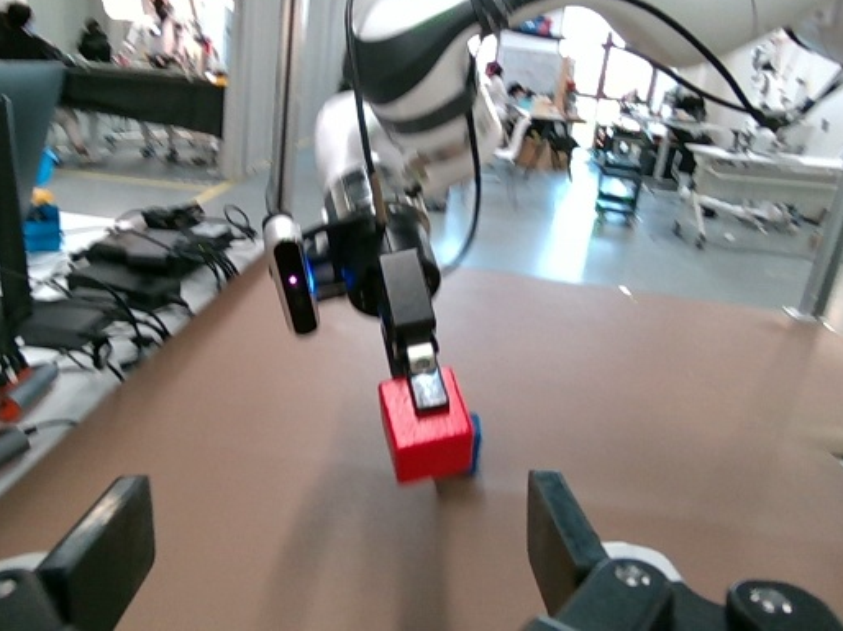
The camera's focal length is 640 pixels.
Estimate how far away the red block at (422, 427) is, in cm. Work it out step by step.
Actual span ≈ 6.3 cm
Endpoints: (386, 435), (469, 417)
Span in the image = √((469 − 386)² + (435 − 417)²) = 85 px
Depth = focal length × actual span / span in the image = 640 × 6.3 / 85 = 47.4 cm
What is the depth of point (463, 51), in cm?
52.5
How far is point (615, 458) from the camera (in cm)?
77.9
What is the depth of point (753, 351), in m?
1.166
